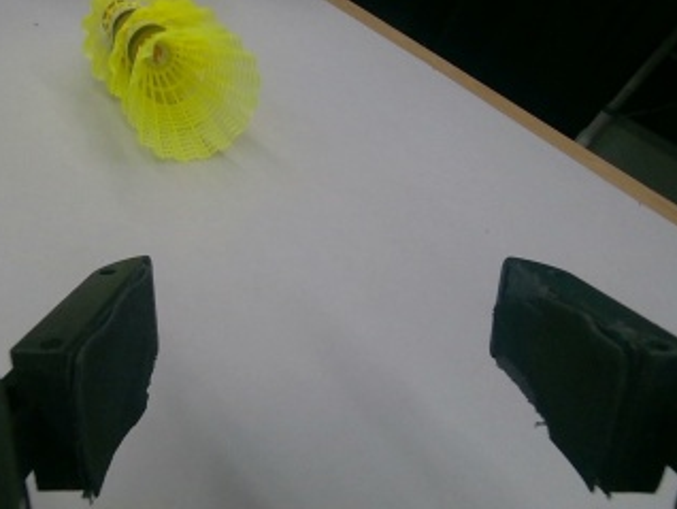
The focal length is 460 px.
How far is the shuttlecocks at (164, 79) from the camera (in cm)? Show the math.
Real span ≈ 8.4 cm
Edges: (98, 79), (258, 79)
Apparent span = 258 - 98 = 160 px
Depth = focal length × real span / apparent span = 460 × 8.4 / 160 = 24.1 cm
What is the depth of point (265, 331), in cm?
17.7
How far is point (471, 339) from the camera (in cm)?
20.5
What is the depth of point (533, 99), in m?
1.510
